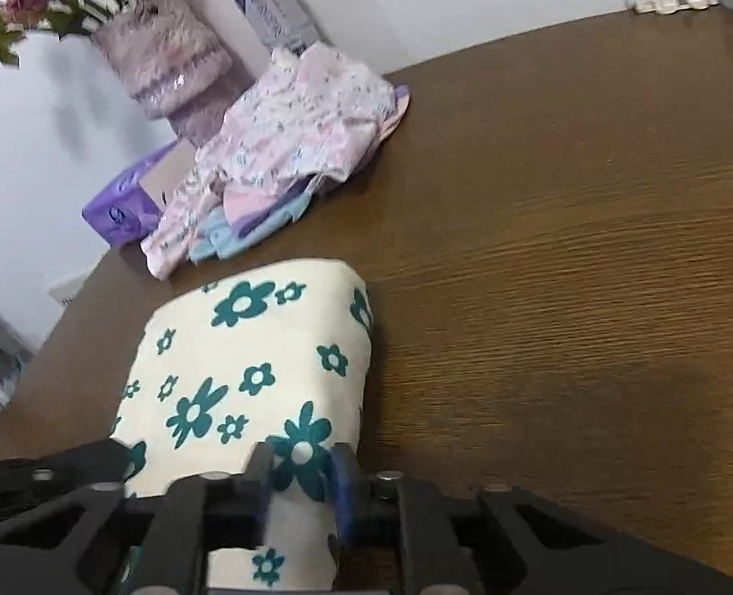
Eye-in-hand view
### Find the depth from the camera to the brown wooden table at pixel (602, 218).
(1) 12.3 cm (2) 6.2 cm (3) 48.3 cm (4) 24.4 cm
(4) 24.4 cm

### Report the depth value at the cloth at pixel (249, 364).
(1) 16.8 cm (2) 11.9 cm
(1) 16.8 cm

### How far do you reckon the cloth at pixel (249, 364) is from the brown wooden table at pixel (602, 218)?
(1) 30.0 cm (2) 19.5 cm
(2) 19.5 cm

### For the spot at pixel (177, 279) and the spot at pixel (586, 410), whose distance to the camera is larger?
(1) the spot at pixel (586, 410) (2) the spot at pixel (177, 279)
(2) the spot at pixel (177, 279)

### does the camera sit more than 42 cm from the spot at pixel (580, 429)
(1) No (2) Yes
(1) No

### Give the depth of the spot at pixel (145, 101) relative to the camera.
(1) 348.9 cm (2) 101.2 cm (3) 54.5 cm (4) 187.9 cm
(3) 54.5 cm

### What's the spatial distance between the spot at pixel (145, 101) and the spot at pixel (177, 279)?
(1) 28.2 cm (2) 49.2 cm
(1) 28.2 cm

